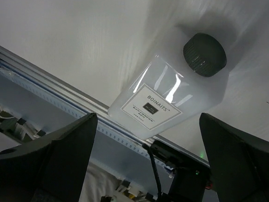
required jaw opening for the dark cap located at (204,55) = 3 cm
